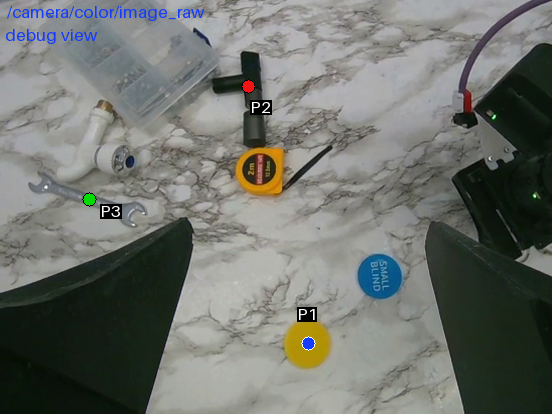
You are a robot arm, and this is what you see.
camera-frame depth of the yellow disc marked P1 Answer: About 16.8 inches.
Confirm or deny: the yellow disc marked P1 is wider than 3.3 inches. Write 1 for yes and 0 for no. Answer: 0
